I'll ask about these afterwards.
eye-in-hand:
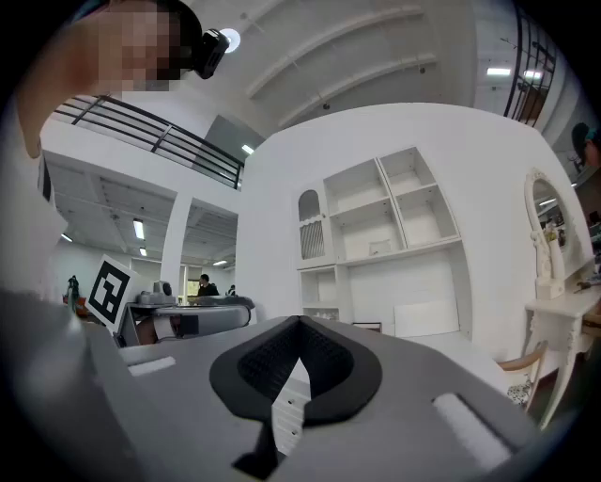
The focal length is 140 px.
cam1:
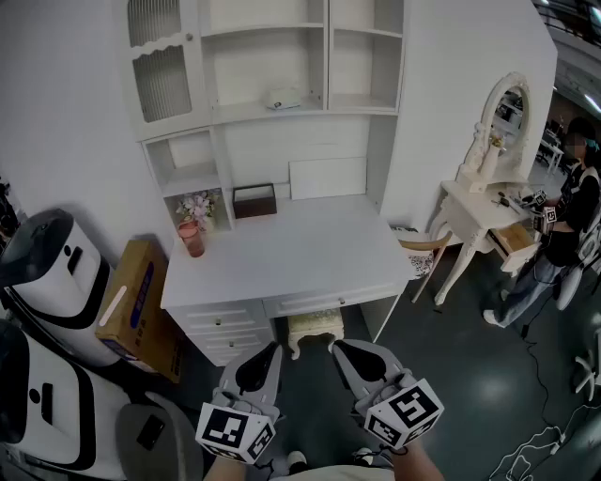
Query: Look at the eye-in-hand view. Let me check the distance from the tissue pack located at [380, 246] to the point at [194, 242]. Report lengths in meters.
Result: 4.6 m
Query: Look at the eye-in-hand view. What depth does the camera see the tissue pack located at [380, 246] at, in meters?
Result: 0.7 m
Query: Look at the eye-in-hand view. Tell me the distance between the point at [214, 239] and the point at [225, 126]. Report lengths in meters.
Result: 2.9 m
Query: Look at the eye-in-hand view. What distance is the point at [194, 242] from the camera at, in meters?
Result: 3.6 m
